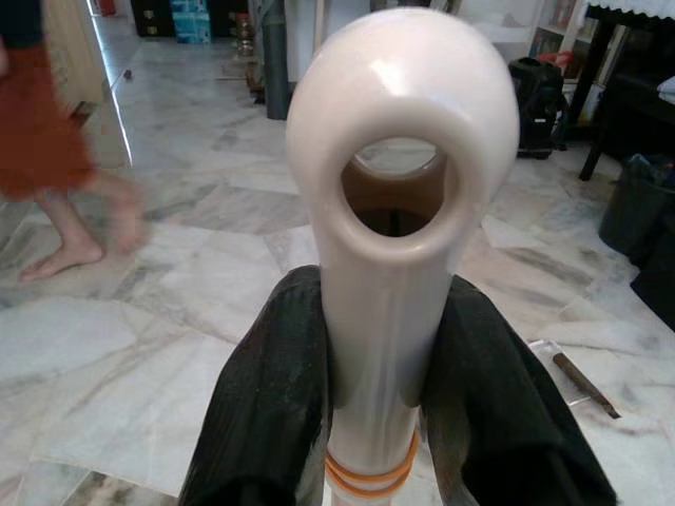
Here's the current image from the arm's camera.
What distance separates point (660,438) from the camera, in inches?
About 36.1 inches.
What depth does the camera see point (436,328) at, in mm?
About 73 millimetres.
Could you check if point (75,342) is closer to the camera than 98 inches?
Yes.
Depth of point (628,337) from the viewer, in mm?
About 1149 millimetres.
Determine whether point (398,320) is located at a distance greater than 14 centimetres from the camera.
No.
